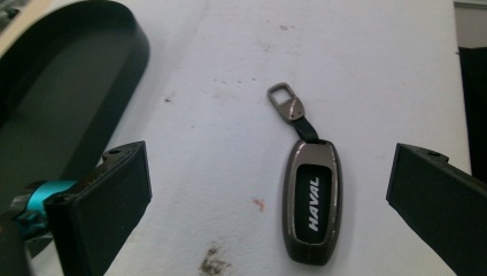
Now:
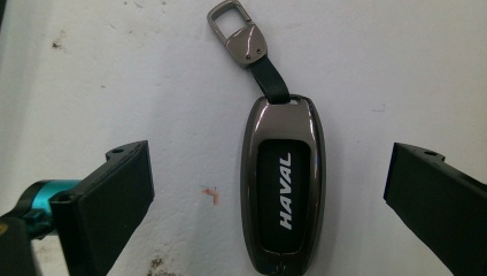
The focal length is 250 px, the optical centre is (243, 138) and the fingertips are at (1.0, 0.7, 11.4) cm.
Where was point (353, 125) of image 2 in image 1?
[362, 165]
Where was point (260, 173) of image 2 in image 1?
[297, 186]
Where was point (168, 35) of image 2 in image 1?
[240, 100]
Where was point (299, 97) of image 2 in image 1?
[325, 141]
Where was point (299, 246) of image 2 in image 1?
[323, 239]
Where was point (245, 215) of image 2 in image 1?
[283, 218]
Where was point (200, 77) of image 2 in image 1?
[258, 126]
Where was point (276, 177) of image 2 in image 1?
[307, 193]
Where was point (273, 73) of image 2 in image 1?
[309, 126]
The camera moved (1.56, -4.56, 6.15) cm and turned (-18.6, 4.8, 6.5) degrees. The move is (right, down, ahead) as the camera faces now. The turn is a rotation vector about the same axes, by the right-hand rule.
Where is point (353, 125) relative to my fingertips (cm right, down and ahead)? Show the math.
Match in image 1: (362, 165)
Lens distortion: small
Corrected for the turn = (362, 165) rotated by (18.6, -4.8, -6.5) degrees = (337, 71)
Parallax in y = 71 - 125 = -54 px
Pixels from centre = 71 - 138 = -67 px
Depth = (focal length * move down - pixels from centre * move ahead) / parallax = (250 * (-4.56) - (-67) * 6.15) / (-54) = (-1140 - (-412.05)) / (-54) = -727.95 / (-54) = 13.5 cm
Right of the camera = (x - centre x) * depth / focal length = (353 - 243) * 13.5 / 250 = 5.9 cm
Down from the camera = (y - centre y) * depth / focal length = (125 - 138) * 13.5 / 250 = -0.7 cm
Offset = (right, down, depth) - fingertips = (5.9, -0.7, 13.5) - (1.0, 0.7, 11.4) = (4.9, -1.4, 2.1) cm
Would the fingertips close on that exact spot? no
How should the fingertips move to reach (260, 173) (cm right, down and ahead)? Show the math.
Match in image 1: (297, 186)
Lens distortion: small
Corrected for the turn = (297, 186) rotated by (18.6, -4.8, -6.5) degrees = (275, 99)
Parallax in y = 99 - 173 = -74 px
Pixels from centre = 99 - 138 = -39 px
Depth = (focal length * move down - pixels from centre * move ahead) / parallax = (250 * (-4.56) - (-39) * 6.15) / (-74) = (-1140 - (-239.85)) / (-74) = -900.15 / (-74) = 12.2 cm
Right of the camera = (x - centre x) * depth / focal length = (260 - 243) * 12.2 / 250 = 0.8 cm
Down from the camera = (y - centre y) * depth / focal length = (173 - 138) * 12.2 / 250 = 1.7 cm
Offset = (right, down, depth) - fingertips = (0.8, 1.7, 12.2) - (1.0, 0.7, 11.4) = (-0.2, 1.0, 0.8) cm
Would the fingertips close on that exact spot? maybe
